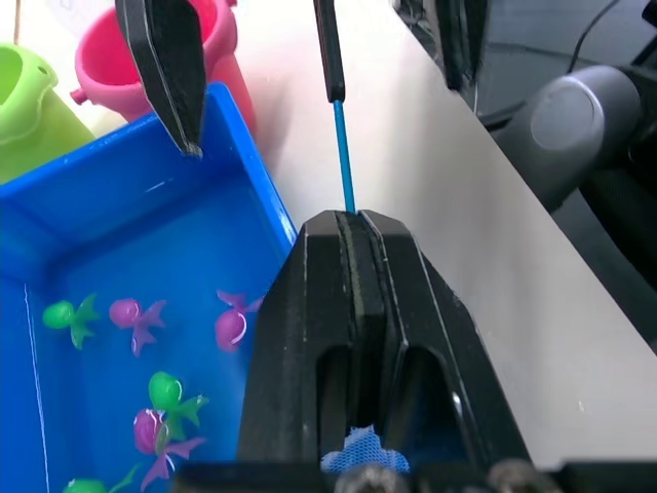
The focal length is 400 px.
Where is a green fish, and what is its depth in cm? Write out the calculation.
Position in the image: (60, 315)
Opposite edges: (53, 328), (97, 319)
Span in pixels = √((97 - 53)² + (328 - 319)²) = 45 px
True span ≈ 2.9 cm
Distance from the camera = focal length · true span / span in pixels = 400 · 2.9 / 45 = 25.8 cm
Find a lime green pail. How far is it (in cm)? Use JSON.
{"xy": [39, 127], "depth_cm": 28.3}
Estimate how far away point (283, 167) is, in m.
0.308
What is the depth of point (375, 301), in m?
0.061
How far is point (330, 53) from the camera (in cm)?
9.9
